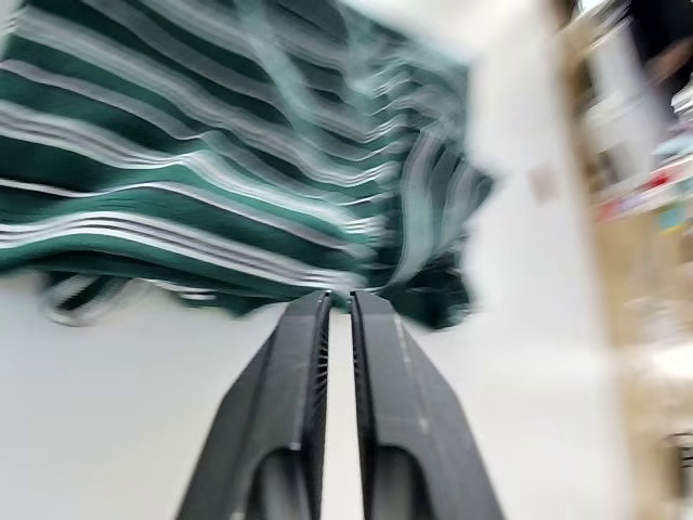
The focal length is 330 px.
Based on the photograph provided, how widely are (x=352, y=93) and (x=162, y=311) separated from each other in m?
0.19

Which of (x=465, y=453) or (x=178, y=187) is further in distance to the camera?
(x=178, y=187)

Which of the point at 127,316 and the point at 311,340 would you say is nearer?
the point at 311,340

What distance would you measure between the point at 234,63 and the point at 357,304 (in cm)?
16.1

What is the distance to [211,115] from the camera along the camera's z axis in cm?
16.5

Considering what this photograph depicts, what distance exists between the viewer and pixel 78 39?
0.13m

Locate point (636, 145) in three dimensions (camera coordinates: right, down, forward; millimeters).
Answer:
(455, -210, 511)

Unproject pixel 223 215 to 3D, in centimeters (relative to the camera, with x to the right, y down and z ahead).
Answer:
(-5.2, -2.8, 14.1)

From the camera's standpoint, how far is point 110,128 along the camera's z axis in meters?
0.14

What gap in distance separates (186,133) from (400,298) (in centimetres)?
15.0

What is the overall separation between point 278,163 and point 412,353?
5.70 inches

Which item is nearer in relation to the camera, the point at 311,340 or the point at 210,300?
the point at 311,340

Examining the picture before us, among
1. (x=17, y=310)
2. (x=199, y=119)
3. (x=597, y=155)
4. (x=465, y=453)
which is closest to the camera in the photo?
(x=465, y=453)

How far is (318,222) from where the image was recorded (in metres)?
0.17

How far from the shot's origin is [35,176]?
119 millimetres

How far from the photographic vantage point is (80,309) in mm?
123

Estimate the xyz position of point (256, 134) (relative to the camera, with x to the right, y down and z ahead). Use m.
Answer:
(-0.048, -0.077, 0.175)

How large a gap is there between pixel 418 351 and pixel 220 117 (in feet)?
0.52

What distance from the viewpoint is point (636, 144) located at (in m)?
0.51

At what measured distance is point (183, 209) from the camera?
0.13 meters

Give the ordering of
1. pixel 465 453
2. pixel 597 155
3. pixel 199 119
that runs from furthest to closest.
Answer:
pixel 597 155 > pixel 199 119 > pixel 465 453

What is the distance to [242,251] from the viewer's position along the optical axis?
0.15 meters

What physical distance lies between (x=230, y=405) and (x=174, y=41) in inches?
7.01
